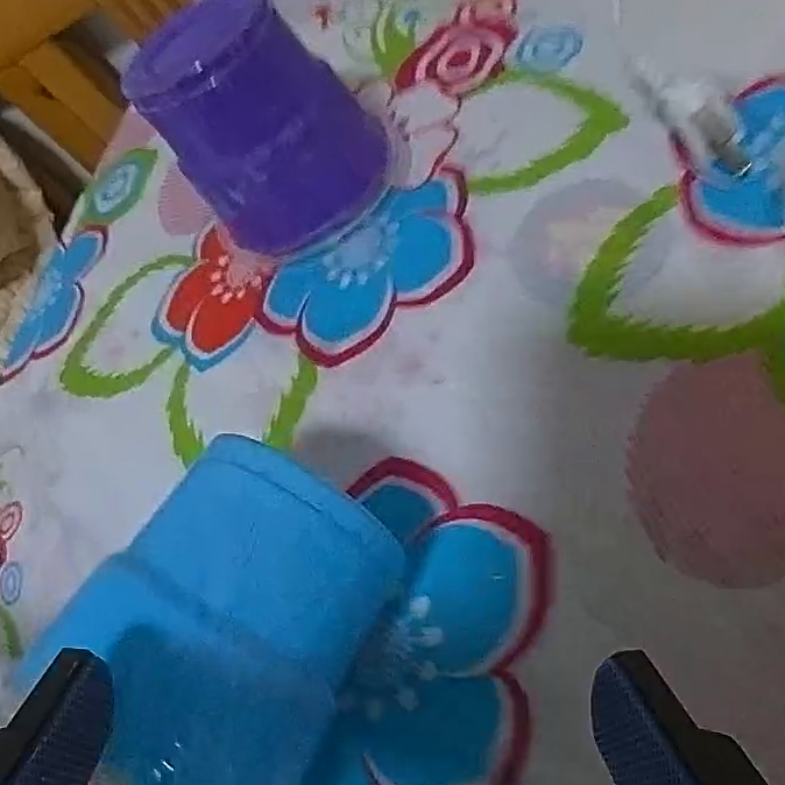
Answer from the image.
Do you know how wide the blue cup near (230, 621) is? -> 5.6 centimetres
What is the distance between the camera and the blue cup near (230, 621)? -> 13.3 centimetres
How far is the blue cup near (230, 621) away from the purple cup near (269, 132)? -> 14.3 centimetres
